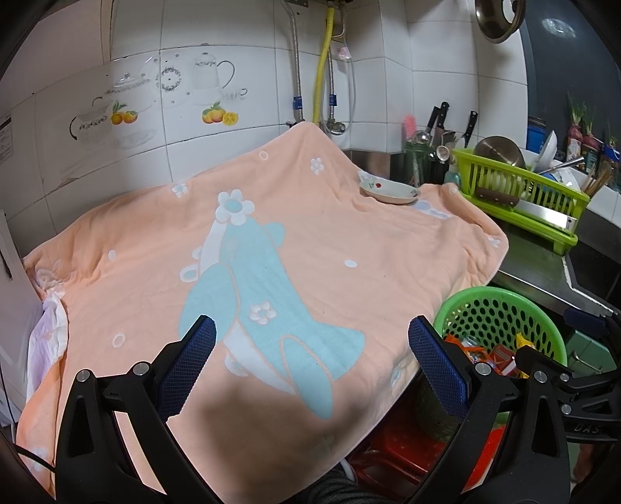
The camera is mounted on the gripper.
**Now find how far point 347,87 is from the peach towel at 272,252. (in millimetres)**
Roughly 682 millimetres.

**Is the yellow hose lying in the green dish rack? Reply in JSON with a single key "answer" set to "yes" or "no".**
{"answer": "no"}

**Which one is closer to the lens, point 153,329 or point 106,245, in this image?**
Point 153,329.

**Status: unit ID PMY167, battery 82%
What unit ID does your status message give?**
The unit ID is PMY167.

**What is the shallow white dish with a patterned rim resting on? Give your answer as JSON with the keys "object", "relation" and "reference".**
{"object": "shallow white dish", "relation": "on", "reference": "peach blanket"}

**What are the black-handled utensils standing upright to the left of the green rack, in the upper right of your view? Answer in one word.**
Knives

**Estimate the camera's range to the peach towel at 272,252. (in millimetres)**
Roughly 431 millimetres.

